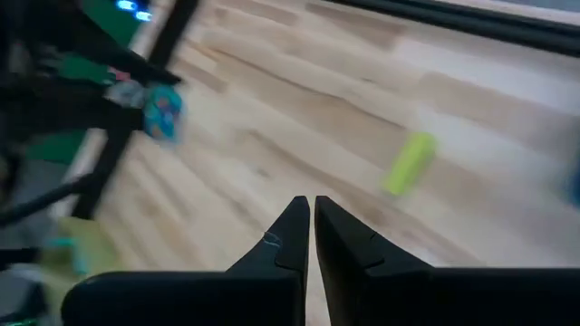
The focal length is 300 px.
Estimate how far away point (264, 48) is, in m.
0.500
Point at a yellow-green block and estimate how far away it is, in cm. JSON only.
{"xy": [418, 152], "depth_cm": 33.0}
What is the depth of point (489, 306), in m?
0.036
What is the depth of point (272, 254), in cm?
6.4
